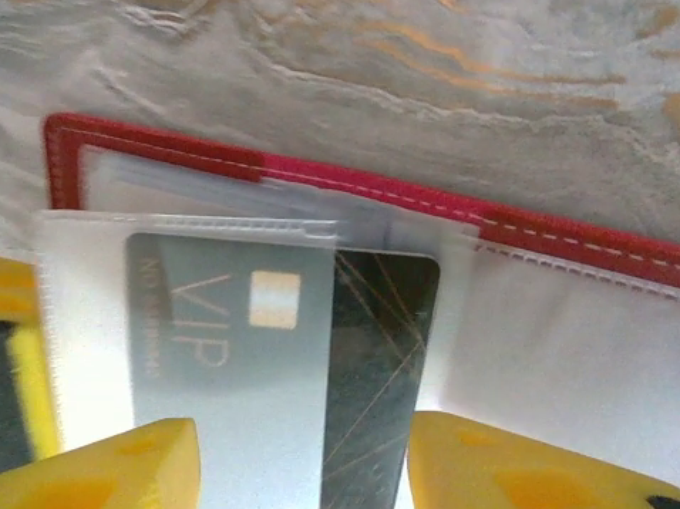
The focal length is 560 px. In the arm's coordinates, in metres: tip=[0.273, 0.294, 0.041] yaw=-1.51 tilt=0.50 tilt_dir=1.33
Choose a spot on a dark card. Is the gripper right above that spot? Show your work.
Dark card: pixel (376, 344)
Where the gripper would land: (339, 395)
Error right in the image: about 0.006 m
Error up in the image: about 0.011 m
Image right, in the arm's axes = (cos(yaw), sin(yaw)) = (cos(-1.51), sin(-1.51)) = (0.061, -0.998)
Image up, in the arm's axes = (-sin(yaw), cos(yaw)) = (0.998, 0.061)
Move = error right * image right + error up * image up = 0.006 * (0.061, -0.998) + 0.011 * (0.998, 0.061) = (0.011, -0.005) m
New position = tip + move = (0.273, 0.294) + (0.011, -0.005) = (0.284, 0.289) m
Distance to move = sqrt(0.011^2 + (-0.005)^2) = 0.012 m
Lined up (within 0.02 m)? 0.012 < 0.02, so yes
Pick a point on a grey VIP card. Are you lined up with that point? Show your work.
Grey VIP card: pixel (231, 344)
Where the gripper would land: (339, 395)
Error right in the image: about -0.020 m
Error up in the image: about 0.009 m
Image right, in the arm's axes = (cos(yaw), sin(yaw)) = (cos(-1.51), sin(-1.51)) = (0.061, -0.998)
Image up, in the arm's axes = (-sin(yaw), cos(yaw)) = (0.998, 0.061)
Move = error right * image right + error up * image up = -0.020 * (0.061, -0.998) + 0.009 * (0.998, 0.061) = (0.008, 0.021) m
New position = tip + move = (0.273, 0.294) + (0.008, 0.021) = (0.281, 0.315) m
Distance to move = sqrt(0.008^2 + 0.021^2) = 0.022 m
Lined up (within 0.02 m)? 0.022 >= 0.02, so no
